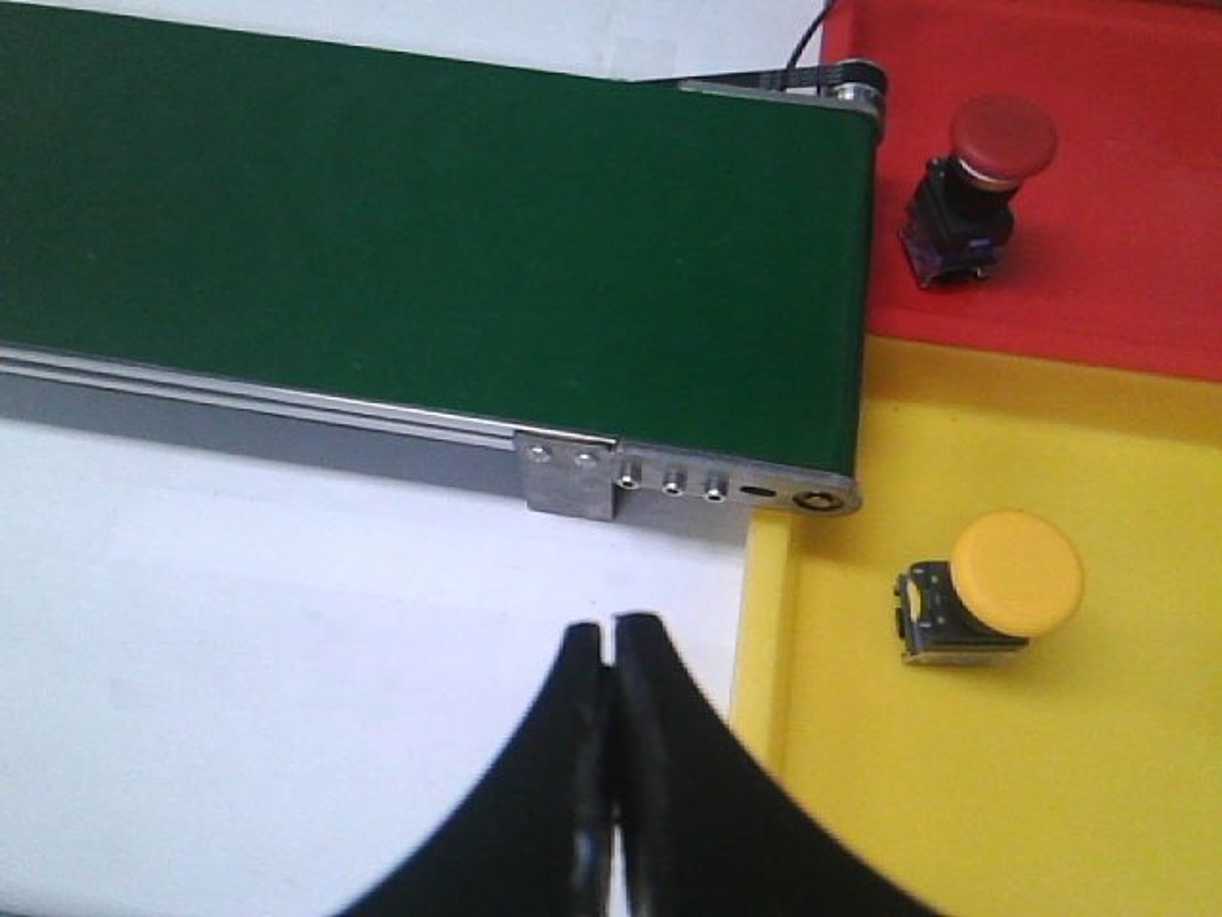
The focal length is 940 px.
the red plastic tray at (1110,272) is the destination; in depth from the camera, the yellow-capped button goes farther
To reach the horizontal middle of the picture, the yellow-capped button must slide left.
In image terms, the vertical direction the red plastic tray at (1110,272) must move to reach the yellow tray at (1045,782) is down.
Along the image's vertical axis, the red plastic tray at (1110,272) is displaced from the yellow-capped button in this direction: up.
